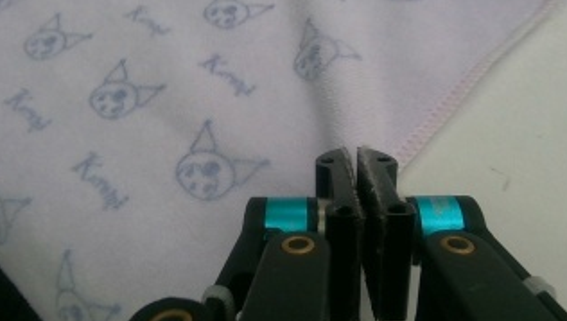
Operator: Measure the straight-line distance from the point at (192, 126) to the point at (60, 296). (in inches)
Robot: about 2.3 in
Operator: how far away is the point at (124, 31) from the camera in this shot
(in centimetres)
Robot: about 16.6 cm
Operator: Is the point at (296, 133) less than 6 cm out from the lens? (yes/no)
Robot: no
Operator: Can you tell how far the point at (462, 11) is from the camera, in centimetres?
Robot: about 15.4 cm
